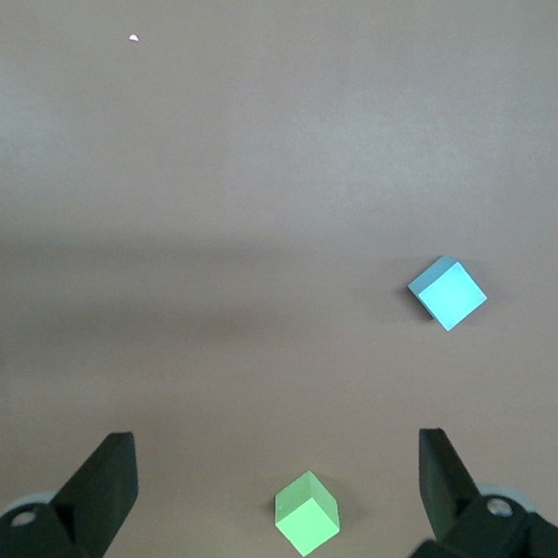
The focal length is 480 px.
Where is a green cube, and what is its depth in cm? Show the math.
Position in the image: (308, 512)
Endpoints: (282, 532), (331, 494)
Size in pixels = √((331 − 282)² + (532 − 494)²) = 62 px
Real size ≈ 8.1 cm
Distance from the camera = focal length × real size / size in pixels = 480 × 8.1 / 62 = 62.7 cm
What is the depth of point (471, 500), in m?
0.11
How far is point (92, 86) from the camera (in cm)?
57.5
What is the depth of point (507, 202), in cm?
60.5
